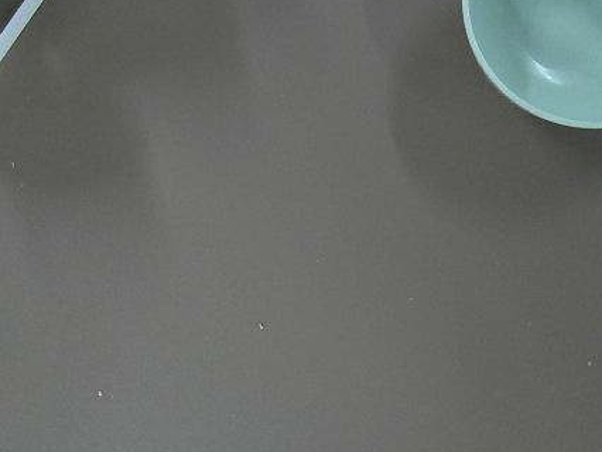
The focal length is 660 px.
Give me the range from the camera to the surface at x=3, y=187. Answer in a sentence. The camera is 418 millimetres from the surface at x=3, y=187.
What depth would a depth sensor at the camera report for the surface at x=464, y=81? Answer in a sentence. It's 388 millimetres away.
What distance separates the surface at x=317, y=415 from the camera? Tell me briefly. Estimated at 400 millimetres.
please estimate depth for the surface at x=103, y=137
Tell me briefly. Around 411 millimetres.
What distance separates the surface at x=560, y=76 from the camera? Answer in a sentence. It's roughly 380 millimetres from the lens.
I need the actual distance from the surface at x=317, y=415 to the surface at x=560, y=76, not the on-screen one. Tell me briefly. Roughly 248 millimetres.
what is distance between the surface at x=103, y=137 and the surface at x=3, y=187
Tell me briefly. Roughly 72 millimetres in a straight line.
